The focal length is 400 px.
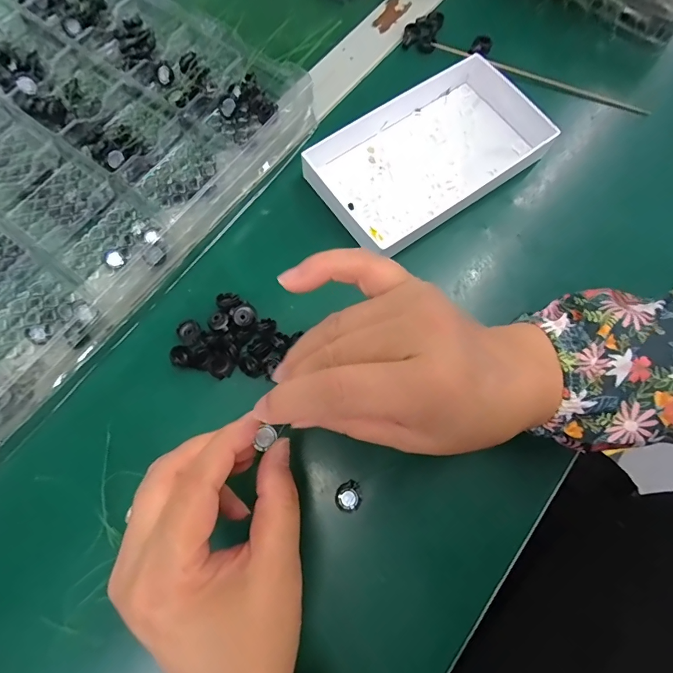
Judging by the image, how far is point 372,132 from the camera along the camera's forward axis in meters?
0.331

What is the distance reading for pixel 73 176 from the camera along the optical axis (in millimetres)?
301

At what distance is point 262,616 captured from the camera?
6.10 inches

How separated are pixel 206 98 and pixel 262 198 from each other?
0.088 meters

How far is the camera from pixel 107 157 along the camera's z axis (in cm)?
29.3

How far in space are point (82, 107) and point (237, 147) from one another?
0.133 metres

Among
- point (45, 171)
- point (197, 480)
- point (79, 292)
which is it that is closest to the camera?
point (197, 480)

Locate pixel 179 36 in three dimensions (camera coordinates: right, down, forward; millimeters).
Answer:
(-127, -241, 322)

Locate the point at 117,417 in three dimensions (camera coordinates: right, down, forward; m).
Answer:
(-0.146, 0.054, 0.266)

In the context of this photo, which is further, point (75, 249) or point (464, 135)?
point (464, 135)

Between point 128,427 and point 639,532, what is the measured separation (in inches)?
15.77

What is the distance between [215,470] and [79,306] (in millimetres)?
179

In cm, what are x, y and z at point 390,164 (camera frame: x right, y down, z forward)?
(4.3, -13.8, 32.2)

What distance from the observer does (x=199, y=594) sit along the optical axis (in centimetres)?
14.2

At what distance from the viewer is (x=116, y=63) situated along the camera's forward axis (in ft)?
1.081

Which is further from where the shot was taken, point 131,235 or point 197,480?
point 131,235

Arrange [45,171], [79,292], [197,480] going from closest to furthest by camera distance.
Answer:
[197,480] → [79,292] → [45,171]

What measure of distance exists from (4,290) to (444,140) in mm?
346

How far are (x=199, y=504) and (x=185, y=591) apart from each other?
2.8 cm

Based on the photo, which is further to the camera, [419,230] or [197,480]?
[419,230]

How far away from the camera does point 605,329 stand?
0.201 meters

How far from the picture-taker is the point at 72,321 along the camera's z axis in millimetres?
268

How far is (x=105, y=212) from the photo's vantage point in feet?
0.949
